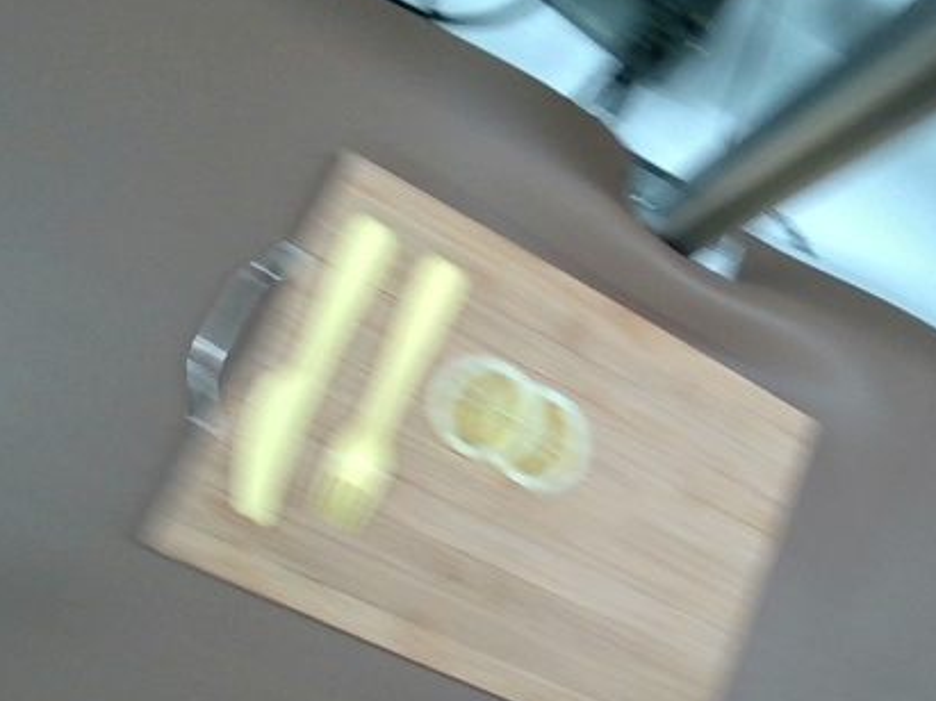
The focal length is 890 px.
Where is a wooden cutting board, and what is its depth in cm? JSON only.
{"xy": [595, 601], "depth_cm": 51.3}
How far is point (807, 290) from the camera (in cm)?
59.1
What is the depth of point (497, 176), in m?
0.522
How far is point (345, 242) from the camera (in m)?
0.483
